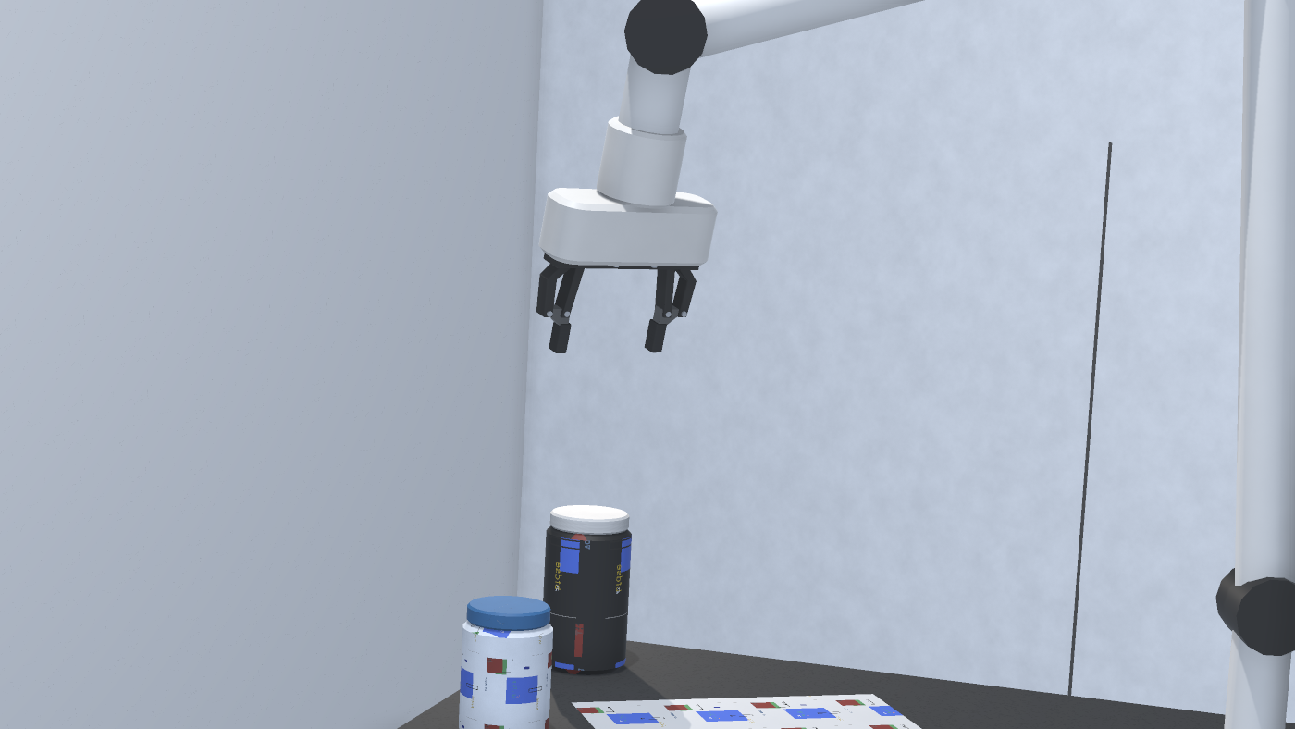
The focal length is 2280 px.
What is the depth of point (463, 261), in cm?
521.4
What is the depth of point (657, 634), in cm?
520.8
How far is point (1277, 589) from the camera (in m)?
1.750
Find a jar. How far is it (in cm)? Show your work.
Pixel: (587, 587)
Edges: (582, 674), (590, 505)
Apparent span = √((590 − 582)² + (674 − 505)²) = 169 px
Physical span ≈ 16.2 cm
Depth = focal length × physical span ÷ apparent span = 2280 × 16.2 ÷ 169 = 218.6 cm
